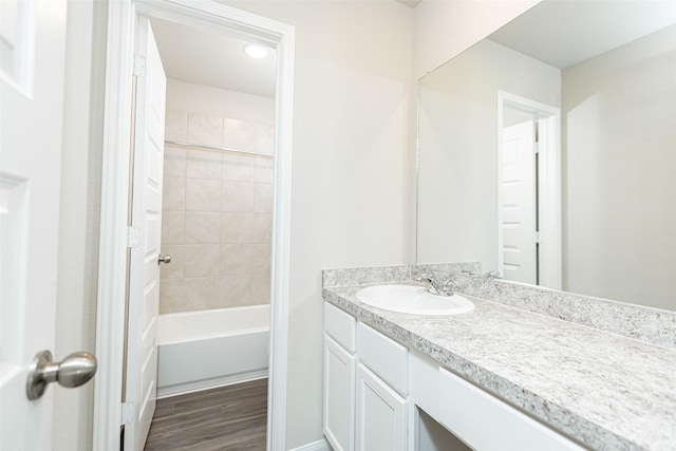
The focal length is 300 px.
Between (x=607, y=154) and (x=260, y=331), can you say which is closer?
(x=607, y=154)

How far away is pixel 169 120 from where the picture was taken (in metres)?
2.67

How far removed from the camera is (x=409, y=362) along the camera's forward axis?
0.96 meters

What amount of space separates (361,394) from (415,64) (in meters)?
1.77

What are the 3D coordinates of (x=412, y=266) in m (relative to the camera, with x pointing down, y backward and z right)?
(0.24, -1.78, 0.44)

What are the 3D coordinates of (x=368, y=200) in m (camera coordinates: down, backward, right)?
(-0.14, -1.69, 0.17)

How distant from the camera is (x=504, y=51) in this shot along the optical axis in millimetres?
1331

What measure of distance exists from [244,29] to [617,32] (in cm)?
143

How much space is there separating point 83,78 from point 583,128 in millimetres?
1507

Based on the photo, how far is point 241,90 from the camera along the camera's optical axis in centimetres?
292

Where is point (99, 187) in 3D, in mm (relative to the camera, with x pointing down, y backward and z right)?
(-150, -1202, -943)

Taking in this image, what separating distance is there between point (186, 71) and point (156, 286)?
5.98 ft

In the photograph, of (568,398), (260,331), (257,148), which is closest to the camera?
(568,398)

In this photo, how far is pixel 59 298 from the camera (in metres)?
0.71

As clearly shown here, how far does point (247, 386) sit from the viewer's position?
7.34ft

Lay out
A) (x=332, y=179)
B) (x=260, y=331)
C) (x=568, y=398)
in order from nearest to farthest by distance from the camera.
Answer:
1. (x=568, y=398)
2. (x=332, y=179)
3. (x=260, y=331)

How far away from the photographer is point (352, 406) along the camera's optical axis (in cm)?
126

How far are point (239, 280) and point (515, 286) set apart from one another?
240cm

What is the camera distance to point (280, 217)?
4.81ft

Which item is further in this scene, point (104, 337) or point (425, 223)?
point (425, 223)

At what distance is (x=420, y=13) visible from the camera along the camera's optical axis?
1778mm

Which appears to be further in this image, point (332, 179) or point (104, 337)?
point (332, 179)

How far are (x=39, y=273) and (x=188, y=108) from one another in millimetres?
2756
